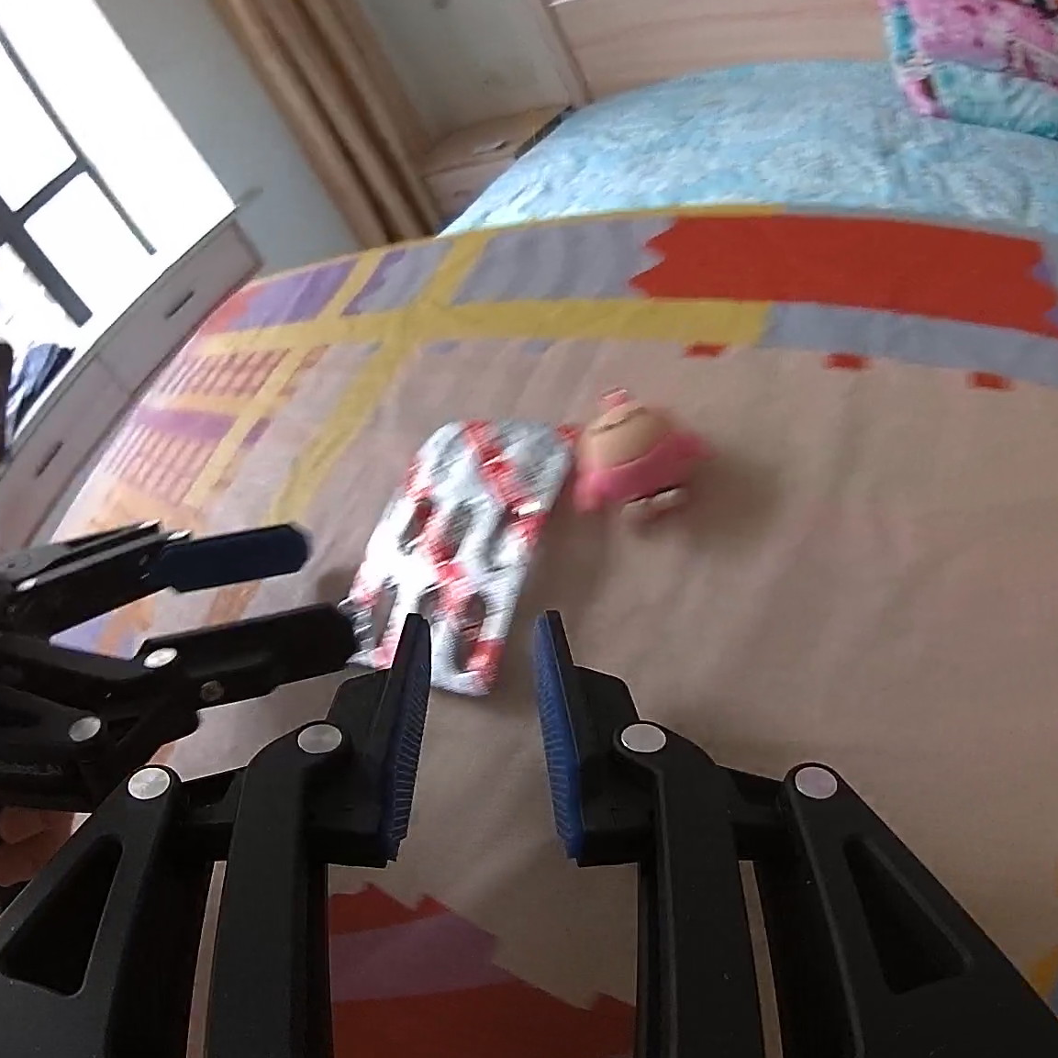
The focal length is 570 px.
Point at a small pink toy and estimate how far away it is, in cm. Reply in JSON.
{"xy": [638, 461], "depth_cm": 14.4}
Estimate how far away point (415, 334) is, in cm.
26.9
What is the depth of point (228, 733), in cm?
17.7
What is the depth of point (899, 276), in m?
0.158
